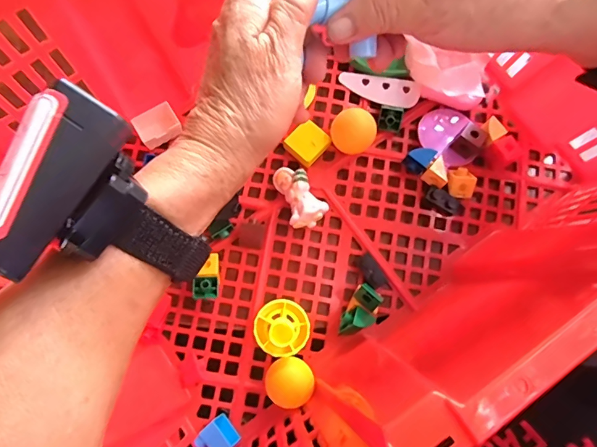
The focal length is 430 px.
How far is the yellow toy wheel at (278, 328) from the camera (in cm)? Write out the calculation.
Edge pixels: (282, 298), (282, 357)
Real size ≈ 4.6 cm
Apparent size = 357 − 298 = 59 px
Depth = focal length × real size ÷ apparent size = 430 × 4.6 ÷ 59 = 33.5 cm
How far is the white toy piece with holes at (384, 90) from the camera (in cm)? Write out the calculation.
Edge pixels: (339, 82), (420, 94)
Real size ≈ 7.5 cm
Apparent size = √((420 − 339)² + (94 − 82)²) = 82 px
Depth = focal length × real size ÷ apparent size = 430 × 7.5 ÷ 82 = 39.3 cm
